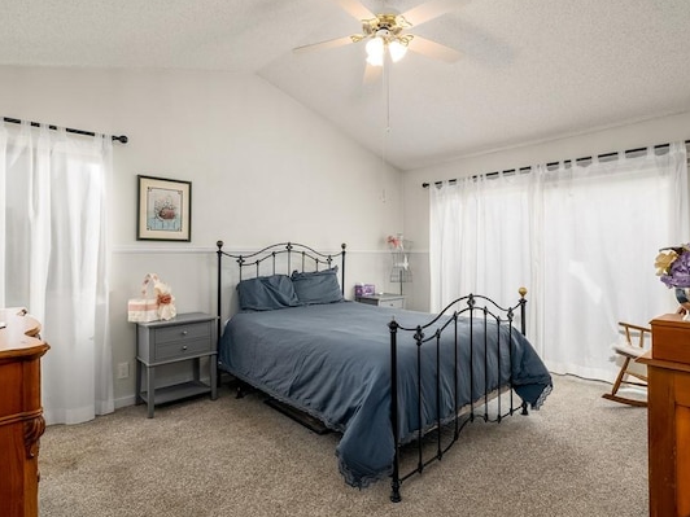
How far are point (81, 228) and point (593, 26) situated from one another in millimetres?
3946

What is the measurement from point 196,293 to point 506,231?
3.36m

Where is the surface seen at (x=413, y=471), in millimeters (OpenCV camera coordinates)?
(387, 1214, 2270)

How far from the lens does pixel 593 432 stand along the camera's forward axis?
9.07 feet

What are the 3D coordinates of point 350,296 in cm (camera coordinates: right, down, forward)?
(7, 48, 503)

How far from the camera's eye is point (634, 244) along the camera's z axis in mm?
3658

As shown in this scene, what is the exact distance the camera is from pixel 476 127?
166 inches

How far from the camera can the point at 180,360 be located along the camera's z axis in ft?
10.8

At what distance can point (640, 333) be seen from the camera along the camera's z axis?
3487 millimetres

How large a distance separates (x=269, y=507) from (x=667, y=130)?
4.30 meters

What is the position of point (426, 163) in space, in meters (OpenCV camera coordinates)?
(1.08, -1.26, 5.31)

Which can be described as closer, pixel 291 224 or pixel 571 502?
pixel 571 502

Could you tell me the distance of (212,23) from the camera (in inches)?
113

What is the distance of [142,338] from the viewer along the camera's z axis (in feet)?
10.5

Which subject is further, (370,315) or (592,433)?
(370,315)

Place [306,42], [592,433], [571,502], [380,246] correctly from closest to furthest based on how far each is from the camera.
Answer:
[571,502], [592,433], [306,42], [380,246]

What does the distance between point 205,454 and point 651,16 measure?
3.97 m

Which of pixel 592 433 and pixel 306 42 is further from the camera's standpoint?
pixel 306 42

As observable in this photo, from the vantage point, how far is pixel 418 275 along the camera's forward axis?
18.0 ft

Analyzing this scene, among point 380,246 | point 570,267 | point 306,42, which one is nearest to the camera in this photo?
point 306,42

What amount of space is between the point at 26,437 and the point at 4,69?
2872 mm

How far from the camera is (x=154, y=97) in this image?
11.3ft

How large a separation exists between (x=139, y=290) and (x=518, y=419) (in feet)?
10.5
